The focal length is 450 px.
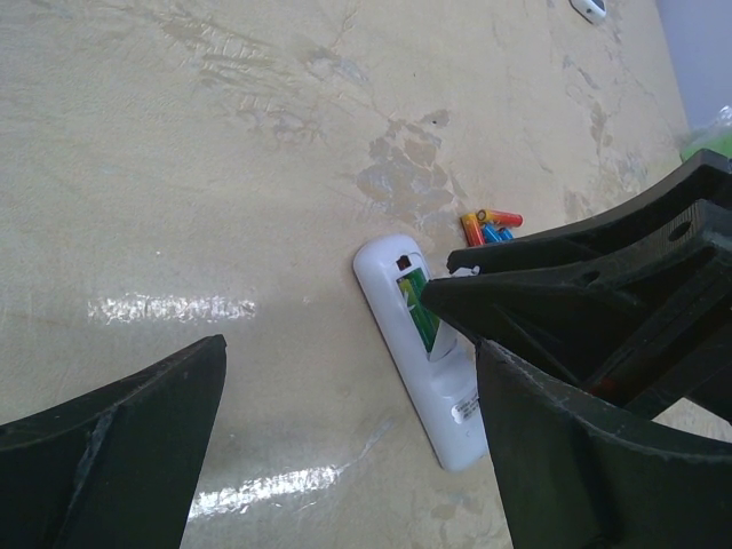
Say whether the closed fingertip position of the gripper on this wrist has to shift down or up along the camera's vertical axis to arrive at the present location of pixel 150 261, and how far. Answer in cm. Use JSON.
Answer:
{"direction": "up", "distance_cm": 3.2}

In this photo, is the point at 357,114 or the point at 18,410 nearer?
the point at 18,410

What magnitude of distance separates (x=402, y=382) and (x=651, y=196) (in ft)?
0.52

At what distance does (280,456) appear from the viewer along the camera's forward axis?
211mm

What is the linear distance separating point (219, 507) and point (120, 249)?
0.390 feet

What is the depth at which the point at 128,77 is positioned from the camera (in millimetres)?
208

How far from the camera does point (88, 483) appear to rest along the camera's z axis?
77 millimetres

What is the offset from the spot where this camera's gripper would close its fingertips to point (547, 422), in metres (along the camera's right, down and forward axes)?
(0.043, 0.005, -0.059)

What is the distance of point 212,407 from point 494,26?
0.42m

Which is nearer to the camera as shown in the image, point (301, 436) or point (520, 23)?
point (301, 436)

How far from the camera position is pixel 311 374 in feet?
0.75

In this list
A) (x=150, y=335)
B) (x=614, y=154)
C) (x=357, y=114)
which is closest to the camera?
(x=150, y=335)

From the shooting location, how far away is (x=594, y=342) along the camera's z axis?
0.17 m

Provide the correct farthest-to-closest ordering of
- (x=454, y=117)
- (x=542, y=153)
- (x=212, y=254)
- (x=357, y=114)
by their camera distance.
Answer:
1. (x=542, y=153)
2. (x=454, y=117)
3. (x=357, y=114)
4. (x=212, y=254)

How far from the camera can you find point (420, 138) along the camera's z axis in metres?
0.32

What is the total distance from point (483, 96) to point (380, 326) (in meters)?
0.23

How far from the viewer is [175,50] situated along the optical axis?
22.4 cm

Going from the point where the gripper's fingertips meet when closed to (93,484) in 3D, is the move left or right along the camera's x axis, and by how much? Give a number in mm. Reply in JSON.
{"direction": "left", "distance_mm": 42}

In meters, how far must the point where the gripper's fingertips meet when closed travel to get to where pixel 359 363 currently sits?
0.10

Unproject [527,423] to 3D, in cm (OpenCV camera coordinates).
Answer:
(3.5, 3.3, 9.9)

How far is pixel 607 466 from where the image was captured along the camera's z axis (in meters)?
0.07

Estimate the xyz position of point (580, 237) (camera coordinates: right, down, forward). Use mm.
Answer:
(91, -18, 194)

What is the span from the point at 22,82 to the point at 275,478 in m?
0.20

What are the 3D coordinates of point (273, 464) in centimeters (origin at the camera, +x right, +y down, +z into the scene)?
(-4.7, 8.8, 20.8)

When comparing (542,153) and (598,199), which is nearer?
(542,153)

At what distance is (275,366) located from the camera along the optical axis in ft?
0.72
